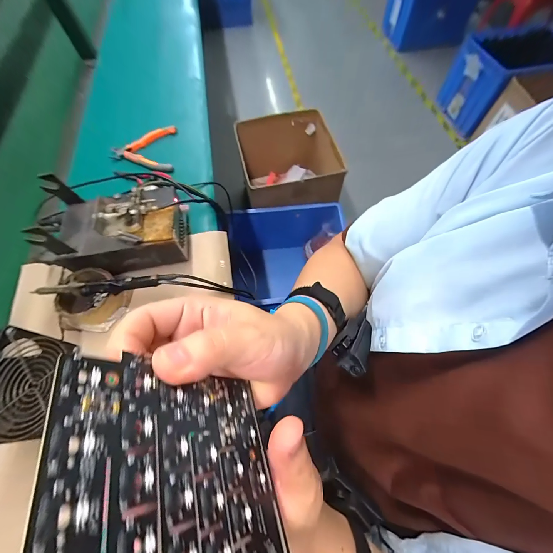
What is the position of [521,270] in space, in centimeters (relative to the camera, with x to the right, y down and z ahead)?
(16.7, -0.4, 17.9)

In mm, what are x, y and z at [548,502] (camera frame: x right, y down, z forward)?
(155, 129, 150)

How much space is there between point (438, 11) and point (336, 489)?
2.20m

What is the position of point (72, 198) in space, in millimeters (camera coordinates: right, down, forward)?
(-322, -123, 416)

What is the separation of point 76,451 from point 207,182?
1.690 ft

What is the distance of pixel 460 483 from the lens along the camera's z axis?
0.21 m

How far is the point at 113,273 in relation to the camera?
0.44 meters

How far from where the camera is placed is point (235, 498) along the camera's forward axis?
13.2 centimetres

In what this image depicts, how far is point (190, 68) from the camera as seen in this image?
0.78m

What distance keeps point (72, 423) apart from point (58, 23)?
107.2cm

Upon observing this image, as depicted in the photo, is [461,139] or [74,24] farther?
[461,139]

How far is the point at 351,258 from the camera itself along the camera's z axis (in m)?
0.35

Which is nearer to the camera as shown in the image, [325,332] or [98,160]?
[325,332]

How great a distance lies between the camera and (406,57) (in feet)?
5.35

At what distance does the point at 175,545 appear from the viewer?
9.9 centimetres

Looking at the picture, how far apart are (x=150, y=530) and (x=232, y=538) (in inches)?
1.73

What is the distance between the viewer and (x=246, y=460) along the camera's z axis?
0.15 metres

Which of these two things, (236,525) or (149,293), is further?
(149,293)

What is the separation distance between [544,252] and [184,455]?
241mm

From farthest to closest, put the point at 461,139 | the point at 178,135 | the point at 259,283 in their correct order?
1. the point at 461,139
2. the point at 259,283
3. the point at 178,135

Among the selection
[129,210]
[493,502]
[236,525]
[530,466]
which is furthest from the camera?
[129,210]

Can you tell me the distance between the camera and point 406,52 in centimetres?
163.3
